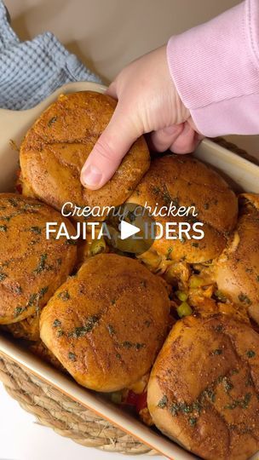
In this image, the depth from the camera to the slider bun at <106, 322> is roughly 0.60m.
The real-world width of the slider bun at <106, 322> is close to 0.09m.
